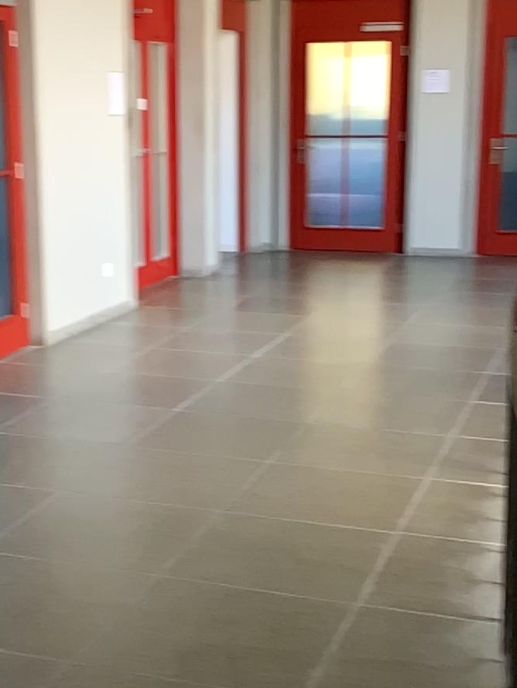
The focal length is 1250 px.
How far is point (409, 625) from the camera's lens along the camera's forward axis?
3829 mm

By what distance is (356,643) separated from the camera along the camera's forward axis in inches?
146

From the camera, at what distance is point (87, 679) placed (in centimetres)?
345

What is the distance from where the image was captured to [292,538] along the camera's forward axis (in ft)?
14.8

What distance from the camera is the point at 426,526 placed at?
15.3 feet
